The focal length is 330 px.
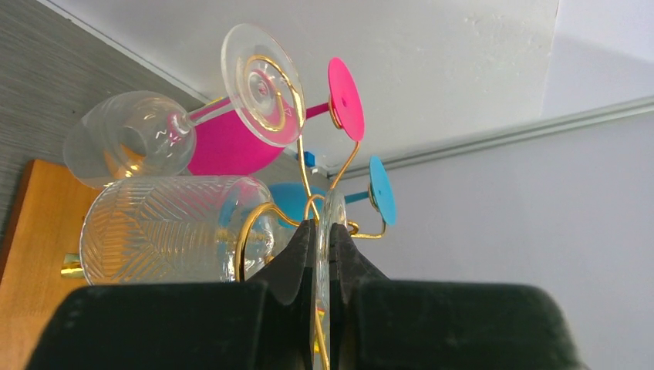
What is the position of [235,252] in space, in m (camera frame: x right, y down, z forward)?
(-0.039, 0.028, 0.141)

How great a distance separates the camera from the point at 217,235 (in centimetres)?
14.3

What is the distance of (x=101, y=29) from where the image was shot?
1.542 feet

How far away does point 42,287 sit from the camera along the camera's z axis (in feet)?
1.098

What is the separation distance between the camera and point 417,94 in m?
0.677

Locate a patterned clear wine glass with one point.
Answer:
(170,227)

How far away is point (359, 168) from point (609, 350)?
0.707 m

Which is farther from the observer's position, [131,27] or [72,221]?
[131,27]

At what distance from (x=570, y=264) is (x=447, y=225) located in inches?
10.85

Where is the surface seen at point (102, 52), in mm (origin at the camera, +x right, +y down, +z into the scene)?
(-312, -185, 458)

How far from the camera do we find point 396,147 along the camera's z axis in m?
0.914

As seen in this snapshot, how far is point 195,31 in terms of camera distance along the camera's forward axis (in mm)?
490

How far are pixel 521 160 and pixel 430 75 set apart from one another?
1.307 feet

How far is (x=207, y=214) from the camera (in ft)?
0.488

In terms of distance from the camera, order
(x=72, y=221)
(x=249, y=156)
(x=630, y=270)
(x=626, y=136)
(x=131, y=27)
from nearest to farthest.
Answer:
1. (x=249, y=156)
2. (x=72, y=221)
3. (x=131, y=27)
4. (x=630, y=270)
5. (x=626, y=136)

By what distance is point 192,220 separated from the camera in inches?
5.80

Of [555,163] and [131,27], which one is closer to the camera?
[131,27]

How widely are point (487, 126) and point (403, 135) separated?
8.08 inches
